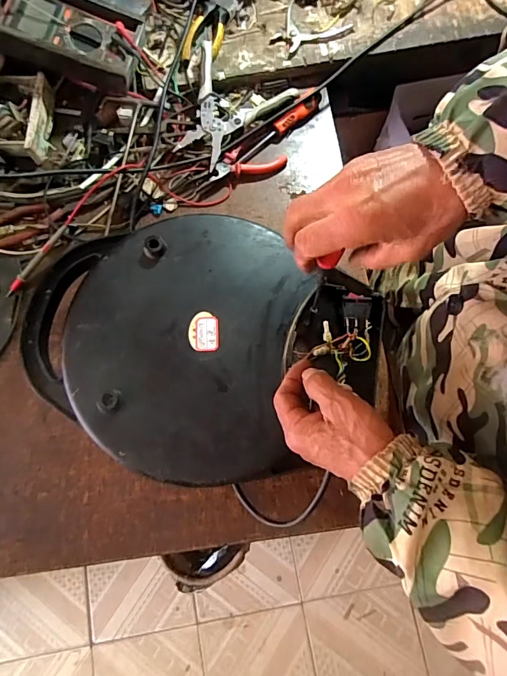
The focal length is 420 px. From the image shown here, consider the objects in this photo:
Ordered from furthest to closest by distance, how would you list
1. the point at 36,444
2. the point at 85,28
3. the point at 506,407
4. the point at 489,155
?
1. the point at 85,28
2. the point at 36,444
3. the point at 506,407
4. the point at 489,155

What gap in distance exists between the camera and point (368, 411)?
1.120 feet

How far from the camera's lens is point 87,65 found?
564 mm

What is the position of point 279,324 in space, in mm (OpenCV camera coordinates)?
(29, -16, 461)

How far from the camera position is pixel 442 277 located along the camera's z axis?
422 mm

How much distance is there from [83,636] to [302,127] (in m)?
1.38

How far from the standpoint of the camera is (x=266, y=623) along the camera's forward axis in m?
1.17

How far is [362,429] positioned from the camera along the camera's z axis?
0.33 metres

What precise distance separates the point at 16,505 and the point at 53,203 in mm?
405

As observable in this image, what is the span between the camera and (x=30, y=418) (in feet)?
1.75

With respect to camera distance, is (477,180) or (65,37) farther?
(65,37)

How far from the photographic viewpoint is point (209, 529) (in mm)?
504

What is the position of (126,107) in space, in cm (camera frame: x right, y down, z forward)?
(-19.2, -35.0, 60.6)

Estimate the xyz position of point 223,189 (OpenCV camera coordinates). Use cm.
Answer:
(-4.5, -22.2, 60.4)

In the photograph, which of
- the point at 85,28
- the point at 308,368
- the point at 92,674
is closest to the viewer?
the point at 308,368

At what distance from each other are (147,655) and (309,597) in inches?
17.87

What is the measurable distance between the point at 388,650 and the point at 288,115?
131.6 centimetres

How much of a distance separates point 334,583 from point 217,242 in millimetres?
1096

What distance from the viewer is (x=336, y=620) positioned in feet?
3.87

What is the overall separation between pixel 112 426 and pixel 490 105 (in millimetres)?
409

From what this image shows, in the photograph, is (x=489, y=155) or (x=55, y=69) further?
(x=55, y=69)

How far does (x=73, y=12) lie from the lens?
57.3 cm
